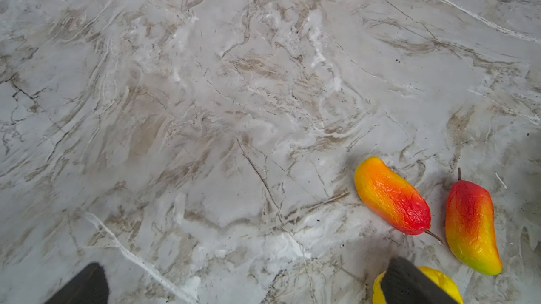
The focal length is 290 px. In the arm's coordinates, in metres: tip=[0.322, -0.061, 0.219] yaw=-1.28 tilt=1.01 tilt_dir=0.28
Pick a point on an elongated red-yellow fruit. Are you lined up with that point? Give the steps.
Elongated red-yellow fruit: pixel (387, 194)
Going straight down, the gripper lands at: (239, 293)
Error right in the picture ~ 0.146 m
Error up in the picture ~ 0.077 m
Picture right, in the arm's axes = (cos(yaw), sin(yaw)) = (cos(-1.28), sin(-1.28)) = (0.287, -0.958)
Picture up, in the arm's axes = (-sin(yaw), cos(yaw)) = (0.958, 0.287)
Move = error right * picture right + error up * picture up = 0.146 * (0.287, -0.958) + 0.077 * (0.958, 0.287) = (0.116, -0.118) m
New position = tip + move = (0.322, -0.061) + (0.116, -0.118) = (0.438, -0.179) m
Distance to move = sqrt(0.116**2 + (-0.118)**2) = 0.165 m
Lined up (within 0.02 m)? 0.165 >= 0.02, so no
